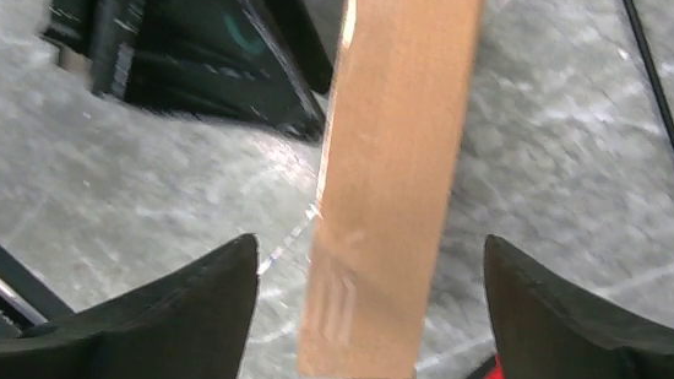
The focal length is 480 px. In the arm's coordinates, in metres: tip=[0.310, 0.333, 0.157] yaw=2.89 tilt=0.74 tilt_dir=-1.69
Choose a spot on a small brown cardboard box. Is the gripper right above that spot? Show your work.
Small brown cardboard box: pixel (411, 25)
Going straight down, the gripper lands at: (388, 218)
Gap right in the image ≈ 0.009 m
Gap up in the image ≈ 0.074 m
Image right, in the arm's axes = (cos(yaw), sin(yaw)) = (cos(2.89), sin(2.89)) = (-0.969, 0.249)
Image up, in the arm's axes = (-sin(yaw), cos(yaw)) = (-0.249, -0.969)
Move = gap right × image right + gap up × image up = 0.009 × (-0.969, 0.249) + 0.074 × (-0.249, -0.969) = (-0.027, -0.069) m
Goal = tip + move = (0.310, 0.333) + (-0.027, -0.069) = (0.283, 0.264) m
Length of the move = √((-0.027)² + (-0.069)²) = 0.074 m
Lined up (within 0.02 m)? 0.074 ≥ 0.02, so no
